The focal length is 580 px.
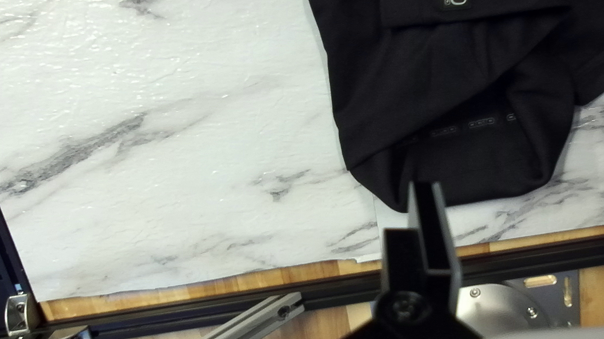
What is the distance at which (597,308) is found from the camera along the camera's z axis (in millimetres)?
499

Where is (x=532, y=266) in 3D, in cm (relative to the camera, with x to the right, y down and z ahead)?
(19.8, 8.3, 47.6)

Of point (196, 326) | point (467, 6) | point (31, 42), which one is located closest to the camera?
point (467, 6)

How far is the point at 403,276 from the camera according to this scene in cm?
11.7

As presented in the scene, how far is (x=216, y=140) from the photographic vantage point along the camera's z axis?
472 millimetres

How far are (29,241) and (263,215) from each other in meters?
0.20

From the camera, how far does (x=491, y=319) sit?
0.44 m

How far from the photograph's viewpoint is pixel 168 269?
508 mm

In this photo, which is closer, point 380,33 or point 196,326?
point 380,33

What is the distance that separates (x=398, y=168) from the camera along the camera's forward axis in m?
0.46

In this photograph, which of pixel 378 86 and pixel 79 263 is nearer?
pixel 378 86

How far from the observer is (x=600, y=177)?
458 millimetres

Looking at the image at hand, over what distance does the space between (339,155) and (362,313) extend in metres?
0.15

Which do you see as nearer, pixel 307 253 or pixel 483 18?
pixel 483 18

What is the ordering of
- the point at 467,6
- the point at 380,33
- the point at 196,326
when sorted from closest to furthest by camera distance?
the point at 467,6, the point at 380,33, the point at 196,326

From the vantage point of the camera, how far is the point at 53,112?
0.47 m

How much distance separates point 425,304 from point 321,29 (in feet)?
1.14

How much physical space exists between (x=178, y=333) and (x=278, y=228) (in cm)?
13.9

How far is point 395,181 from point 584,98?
0.16m

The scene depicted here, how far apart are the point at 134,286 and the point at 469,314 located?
0.29 m

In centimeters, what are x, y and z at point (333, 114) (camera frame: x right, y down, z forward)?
(2.5, -4.3, 45.3)

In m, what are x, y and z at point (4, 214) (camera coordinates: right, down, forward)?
(-0.244, 0.038, 0.503)

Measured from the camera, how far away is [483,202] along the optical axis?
0.47 metres
